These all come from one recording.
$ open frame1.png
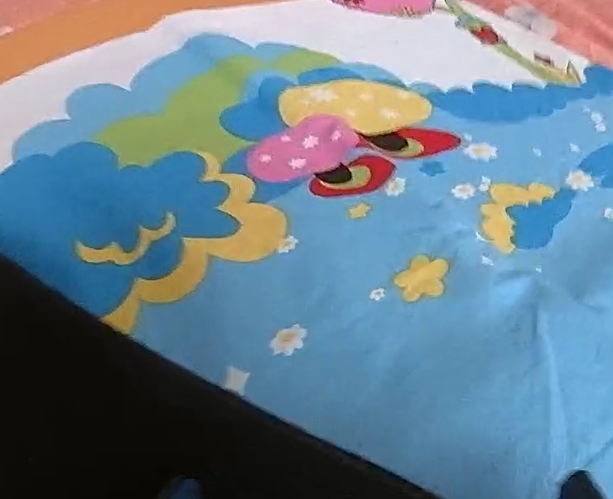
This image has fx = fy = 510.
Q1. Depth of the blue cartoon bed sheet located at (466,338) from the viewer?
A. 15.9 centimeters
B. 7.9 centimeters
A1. A. 15.9 centimeters

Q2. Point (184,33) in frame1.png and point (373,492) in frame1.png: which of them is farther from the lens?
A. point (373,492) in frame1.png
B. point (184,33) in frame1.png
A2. B. point (184,33) in frame1.png

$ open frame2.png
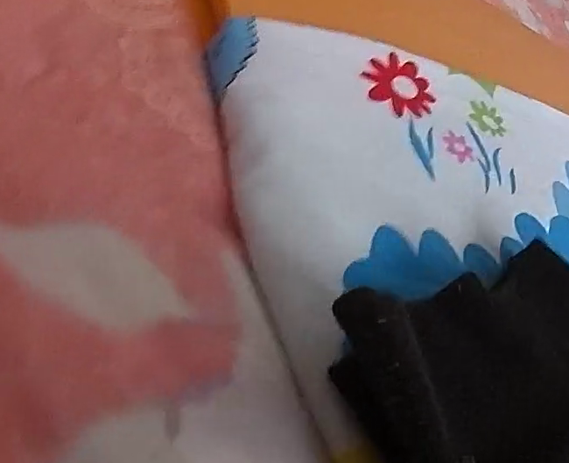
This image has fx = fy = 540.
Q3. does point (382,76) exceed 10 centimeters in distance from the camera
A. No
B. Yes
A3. B. Yes

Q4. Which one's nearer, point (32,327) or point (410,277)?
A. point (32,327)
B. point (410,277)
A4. A. point (32,327)

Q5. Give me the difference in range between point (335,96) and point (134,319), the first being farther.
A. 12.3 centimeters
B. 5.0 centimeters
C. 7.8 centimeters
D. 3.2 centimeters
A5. C. 7.8 centimeters

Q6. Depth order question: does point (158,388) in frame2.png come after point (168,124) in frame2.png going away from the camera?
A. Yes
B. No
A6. B. No

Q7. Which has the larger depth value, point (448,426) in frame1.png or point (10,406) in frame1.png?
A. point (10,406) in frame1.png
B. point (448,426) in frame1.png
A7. B. point (448,426) in frame1.png

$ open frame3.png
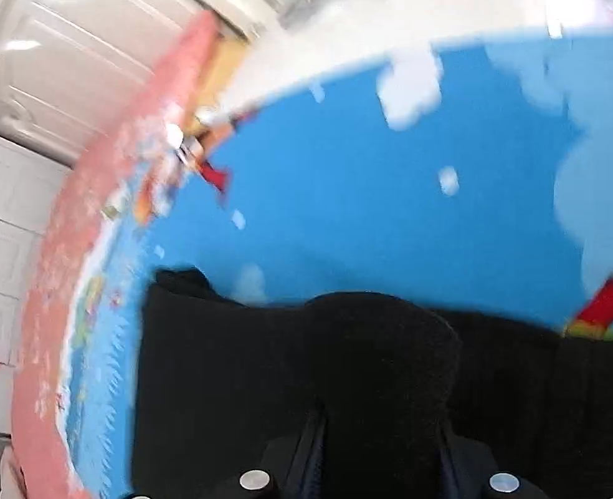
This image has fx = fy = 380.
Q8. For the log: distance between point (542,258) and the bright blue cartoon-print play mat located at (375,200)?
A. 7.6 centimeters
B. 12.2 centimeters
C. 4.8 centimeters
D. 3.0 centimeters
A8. B. 12.2 centimeters

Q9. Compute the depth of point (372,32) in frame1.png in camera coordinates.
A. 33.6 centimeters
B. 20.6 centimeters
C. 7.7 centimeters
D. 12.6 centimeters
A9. A. 33.6 centimeters

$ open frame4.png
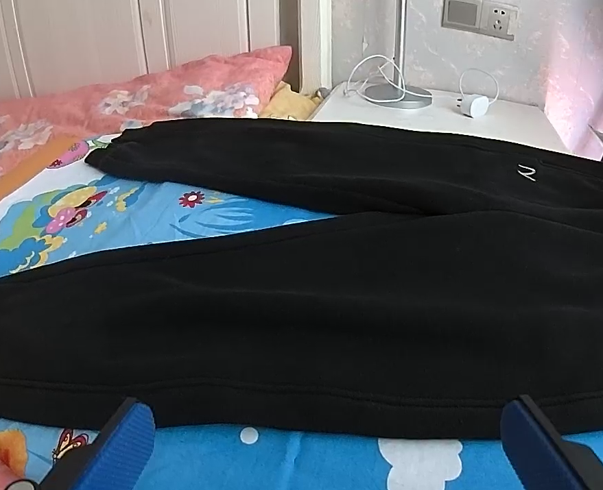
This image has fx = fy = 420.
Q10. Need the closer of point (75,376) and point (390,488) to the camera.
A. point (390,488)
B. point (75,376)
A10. A. point (390,488)

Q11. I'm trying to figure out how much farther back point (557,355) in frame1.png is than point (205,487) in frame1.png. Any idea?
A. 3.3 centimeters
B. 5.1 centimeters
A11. B. 5.1 centimeters

